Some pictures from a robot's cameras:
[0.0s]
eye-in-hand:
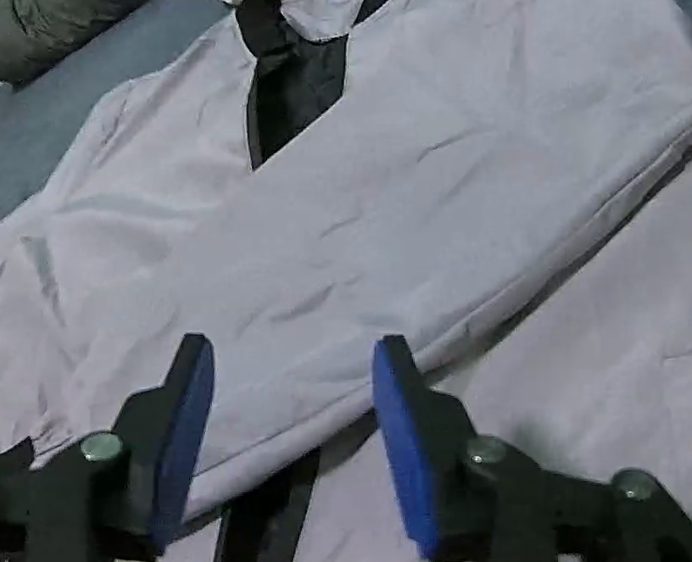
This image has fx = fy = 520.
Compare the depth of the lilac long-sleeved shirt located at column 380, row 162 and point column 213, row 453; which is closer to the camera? Point column 213, row 453.
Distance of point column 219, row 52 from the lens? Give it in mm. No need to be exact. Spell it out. Four hundred forty-five millimetres.
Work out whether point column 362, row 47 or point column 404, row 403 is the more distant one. Point column 362, row 47.
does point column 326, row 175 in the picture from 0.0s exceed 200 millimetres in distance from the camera Yes.
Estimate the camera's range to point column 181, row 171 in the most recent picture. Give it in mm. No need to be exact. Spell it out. Three hundred thirty-one millimetres.
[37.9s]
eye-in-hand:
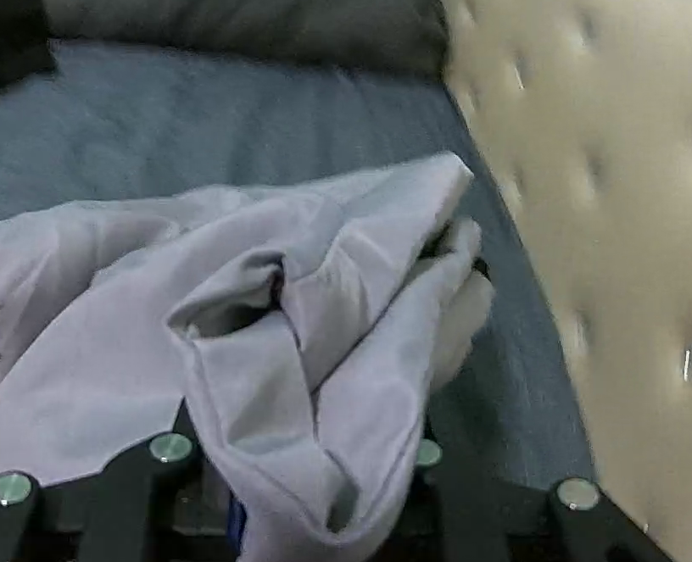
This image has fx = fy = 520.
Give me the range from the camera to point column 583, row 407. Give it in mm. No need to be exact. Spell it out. Four hundred twenty-one millimetres.
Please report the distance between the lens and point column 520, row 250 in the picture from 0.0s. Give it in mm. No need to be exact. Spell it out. One hundred ninety-eight millimetres.
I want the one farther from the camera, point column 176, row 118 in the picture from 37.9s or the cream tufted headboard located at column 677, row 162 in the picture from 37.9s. Point column 176, row 118 in the picture from 37.9s.
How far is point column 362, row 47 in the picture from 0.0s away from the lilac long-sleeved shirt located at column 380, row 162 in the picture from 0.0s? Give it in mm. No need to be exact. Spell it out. One hundred thirty-one millimetres.
